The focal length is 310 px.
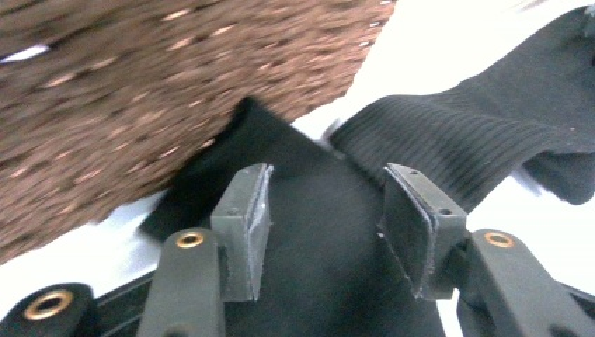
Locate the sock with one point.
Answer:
(455, 127)

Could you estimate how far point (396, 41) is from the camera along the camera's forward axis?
7.71 inches

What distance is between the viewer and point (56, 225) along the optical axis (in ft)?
0.35

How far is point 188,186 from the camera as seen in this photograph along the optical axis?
116 millimetres

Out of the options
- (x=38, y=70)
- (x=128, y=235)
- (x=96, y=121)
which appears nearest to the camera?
(x=38, y=70)

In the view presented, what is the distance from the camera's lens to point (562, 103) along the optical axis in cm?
19.8

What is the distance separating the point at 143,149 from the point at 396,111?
10.6 centimetres

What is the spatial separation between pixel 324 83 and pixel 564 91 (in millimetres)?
175

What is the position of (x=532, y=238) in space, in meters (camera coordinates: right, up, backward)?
(0.126, -0.037, -0.162)

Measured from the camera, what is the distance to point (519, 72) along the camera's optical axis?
7.89 inches

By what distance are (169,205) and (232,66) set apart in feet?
0.21

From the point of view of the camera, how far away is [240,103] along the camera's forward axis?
0.12 metres

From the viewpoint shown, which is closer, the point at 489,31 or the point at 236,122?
the point at 236,122

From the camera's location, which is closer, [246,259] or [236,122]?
[246,259]

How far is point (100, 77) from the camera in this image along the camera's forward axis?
0.235 ft

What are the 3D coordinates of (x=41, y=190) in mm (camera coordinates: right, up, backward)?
(-78, -7, -92)

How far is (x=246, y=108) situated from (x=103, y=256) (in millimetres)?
82

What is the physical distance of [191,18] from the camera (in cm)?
7.2
